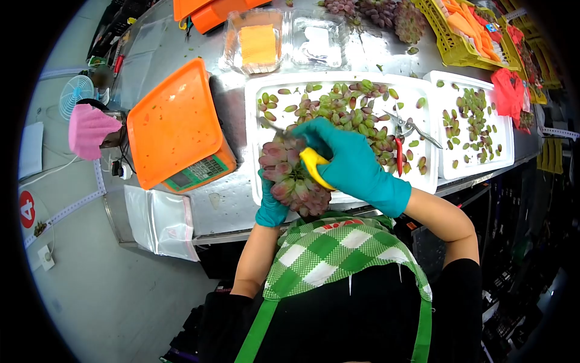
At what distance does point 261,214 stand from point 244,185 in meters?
0.159

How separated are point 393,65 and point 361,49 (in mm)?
100

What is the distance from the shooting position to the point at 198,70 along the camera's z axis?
0.300 meters

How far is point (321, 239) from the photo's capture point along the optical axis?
0.729 feet

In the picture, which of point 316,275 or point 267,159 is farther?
point 267,159

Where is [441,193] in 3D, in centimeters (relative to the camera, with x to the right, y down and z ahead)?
(40.1, 2.0, 42.4)

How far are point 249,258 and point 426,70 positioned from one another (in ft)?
2.208

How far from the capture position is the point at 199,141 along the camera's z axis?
33.3cm

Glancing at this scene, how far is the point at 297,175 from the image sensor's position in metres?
0.261

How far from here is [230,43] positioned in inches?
13.33

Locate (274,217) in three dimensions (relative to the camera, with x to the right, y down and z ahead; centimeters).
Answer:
(-5.1, 5.7, 33.3)

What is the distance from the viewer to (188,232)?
1.667 feet

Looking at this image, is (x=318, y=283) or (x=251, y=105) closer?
(x=318, y=283)

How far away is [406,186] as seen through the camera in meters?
0.204

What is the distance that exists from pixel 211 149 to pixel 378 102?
393 millimetres

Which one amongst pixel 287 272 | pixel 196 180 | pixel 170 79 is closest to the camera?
pixel 287 272

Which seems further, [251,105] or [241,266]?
[251,105]

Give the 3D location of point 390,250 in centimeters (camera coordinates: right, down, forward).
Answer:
(9.3, 6.8, 17.4)

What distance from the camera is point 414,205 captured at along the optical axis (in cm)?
19.9

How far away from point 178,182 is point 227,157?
0.554 ft

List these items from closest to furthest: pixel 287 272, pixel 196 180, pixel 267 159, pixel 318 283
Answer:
pixel 318 283 → pixel 287 272 → pixel 267 159 → pixel 196 180

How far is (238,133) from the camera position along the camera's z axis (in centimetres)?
43.8

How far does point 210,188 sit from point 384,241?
459mm
